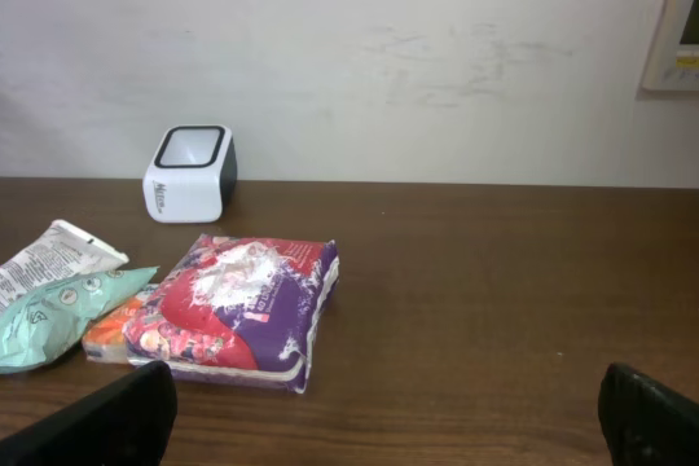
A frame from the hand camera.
Prompt: Which sits nearest the claw tips: the mint pouch or the red-and-purple pack?
Response: The red-and-purple pack

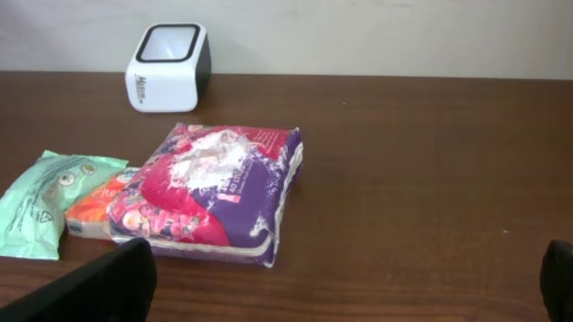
Prompt: Which sits nearest the claw tips: the red-and-purple pack or the mint pouch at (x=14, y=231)?
Response: The red-and-purple pack

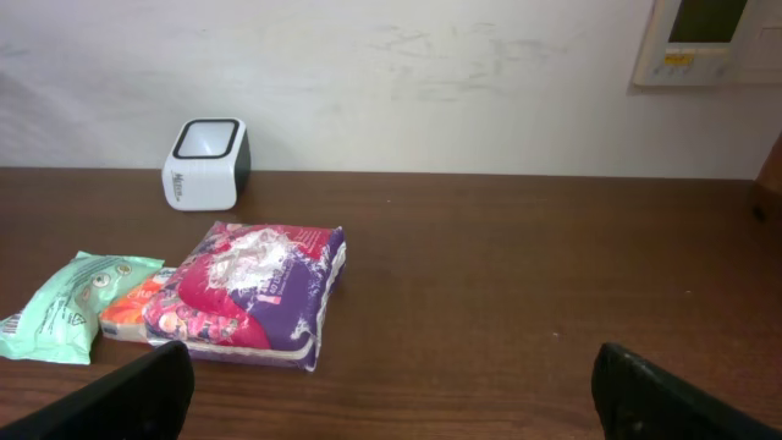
Prompt: Which sits nearest the claw tips: the mint pouch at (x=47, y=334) or the red-and-purple pack?
Response: The red-and-purple pack

